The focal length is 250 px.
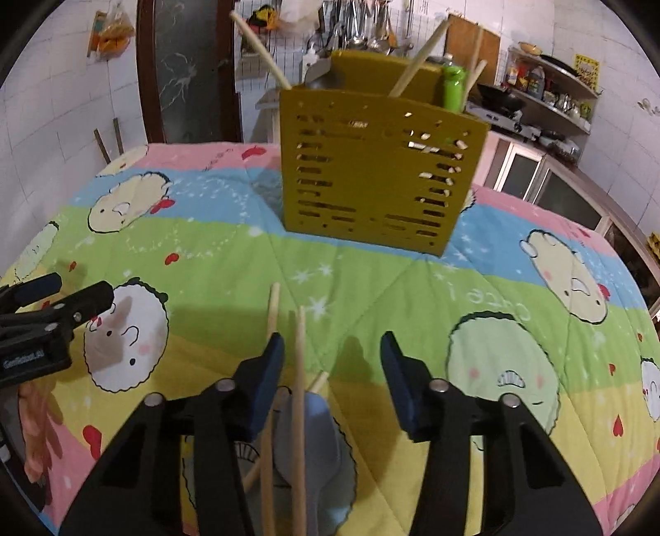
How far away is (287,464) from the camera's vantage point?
0.098 m

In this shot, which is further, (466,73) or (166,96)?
(166,96)

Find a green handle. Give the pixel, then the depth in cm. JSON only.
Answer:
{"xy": [454, 89], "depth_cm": 16.3}

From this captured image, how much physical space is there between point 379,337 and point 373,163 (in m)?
0.123

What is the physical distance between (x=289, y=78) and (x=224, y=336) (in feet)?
4.813

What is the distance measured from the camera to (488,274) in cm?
20.4

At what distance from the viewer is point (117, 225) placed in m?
0.222

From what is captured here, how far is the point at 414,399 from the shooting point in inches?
2.84

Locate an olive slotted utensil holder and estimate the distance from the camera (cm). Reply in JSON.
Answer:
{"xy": [371, 173], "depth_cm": 18.0}

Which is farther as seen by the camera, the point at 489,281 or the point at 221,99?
the point at 221,99

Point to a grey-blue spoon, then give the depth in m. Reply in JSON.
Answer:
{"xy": [314, 437], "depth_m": 0.111}

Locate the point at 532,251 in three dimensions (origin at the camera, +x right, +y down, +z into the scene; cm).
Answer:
(23.7, -2.3, 22.9)

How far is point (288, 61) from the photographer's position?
101.9 centimetres

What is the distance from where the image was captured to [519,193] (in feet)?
3.850

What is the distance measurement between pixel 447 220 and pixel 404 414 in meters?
0.171

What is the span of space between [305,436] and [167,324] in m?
0.122

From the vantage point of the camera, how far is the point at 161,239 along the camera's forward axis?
0.210m

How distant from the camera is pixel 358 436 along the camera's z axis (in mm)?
116

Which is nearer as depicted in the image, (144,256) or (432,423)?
(432,423)

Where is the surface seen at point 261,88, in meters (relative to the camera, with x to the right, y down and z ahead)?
(-0.389, -1.024, 1.116)
